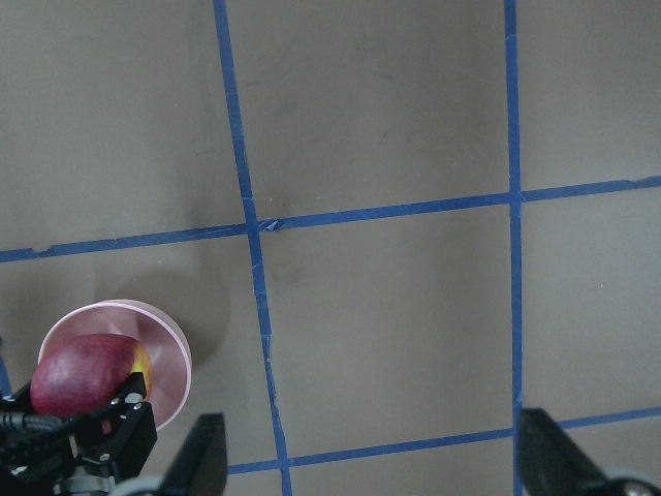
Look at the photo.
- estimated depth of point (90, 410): 0.32 m
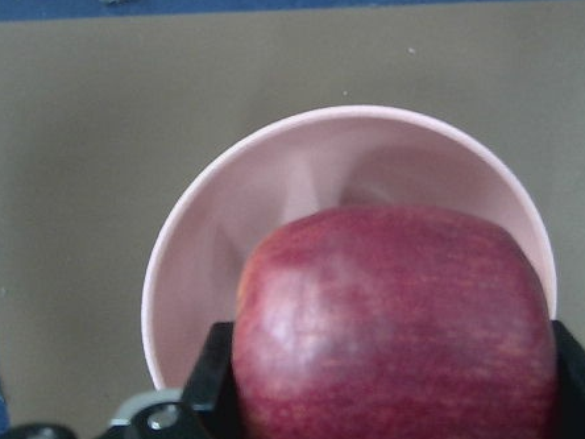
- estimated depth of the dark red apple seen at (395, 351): 0.11 m
